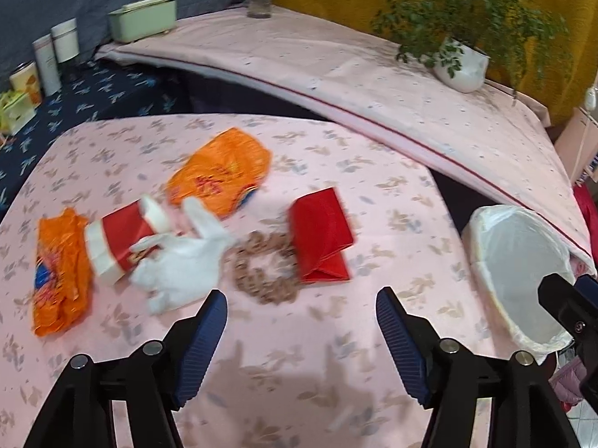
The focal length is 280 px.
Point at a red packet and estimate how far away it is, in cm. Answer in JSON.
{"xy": [320, 228], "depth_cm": 24.5}
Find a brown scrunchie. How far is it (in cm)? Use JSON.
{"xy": [252, 280], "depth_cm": 23.7}
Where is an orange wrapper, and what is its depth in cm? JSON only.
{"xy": [73, 284], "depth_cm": 18.8}
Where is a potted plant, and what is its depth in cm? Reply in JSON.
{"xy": [462, 17], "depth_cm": 52.7}
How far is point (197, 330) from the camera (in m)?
0.085
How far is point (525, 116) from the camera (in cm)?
66.0
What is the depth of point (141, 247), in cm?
19.8
